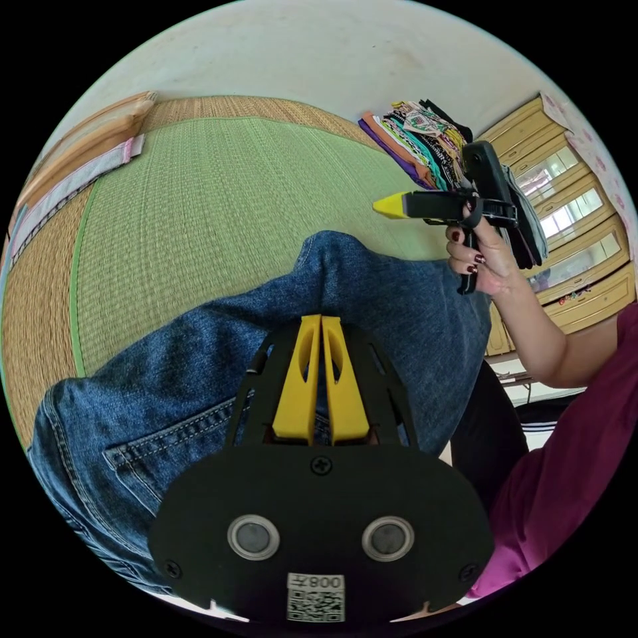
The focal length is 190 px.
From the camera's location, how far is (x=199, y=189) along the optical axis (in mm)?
241

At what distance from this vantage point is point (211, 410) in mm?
142

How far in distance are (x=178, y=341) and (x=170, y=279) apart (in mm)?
120

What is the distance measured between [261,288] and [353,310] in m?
0.150

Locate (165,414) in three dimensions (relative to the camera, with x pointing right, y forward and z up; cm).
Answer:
(-13.9, 11.8, -7.9)

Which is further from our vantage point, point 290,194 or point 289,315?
point 290,194

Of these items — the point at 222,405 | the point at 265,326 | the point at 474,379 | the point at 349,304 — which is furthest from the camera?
the point at 474,379

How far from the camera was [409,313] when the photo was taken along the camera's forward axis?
1.206ft

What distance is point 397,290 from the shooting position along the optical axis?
370 millimetres

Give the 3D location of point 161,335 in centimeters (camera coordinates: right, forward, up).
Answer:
(-14.8, 13.2, -1.0)

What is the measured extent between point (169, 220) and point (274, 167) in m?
0.271

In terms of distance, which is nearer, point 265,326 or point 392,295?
point 265,326

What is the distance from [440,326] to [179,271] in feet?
1.751

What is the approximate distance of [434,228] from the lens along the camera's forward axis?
66.1cm

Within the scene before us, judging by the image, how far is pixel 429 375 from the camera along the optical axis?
1.116ft

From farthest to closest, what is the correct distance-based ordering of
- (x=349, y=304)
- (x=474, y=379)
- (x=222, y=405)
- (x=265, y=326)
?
(x=474, y=379), (x=349, y=304), (x=265, y=326), (x=222, y=405)

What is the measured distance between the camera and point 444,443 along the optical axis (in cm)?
27.1

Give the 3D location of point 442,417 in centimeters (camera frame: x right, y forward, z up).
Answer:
(24.1, 30.5, -18.7)

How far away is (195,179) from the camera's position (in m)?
0.238

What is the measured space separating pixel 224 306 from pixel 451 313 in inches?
21.46

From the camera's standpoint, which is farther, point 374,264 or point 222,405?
point 374,264

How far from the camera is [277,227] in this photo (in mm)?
298

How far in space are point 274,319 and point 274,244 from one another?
0.146 meters
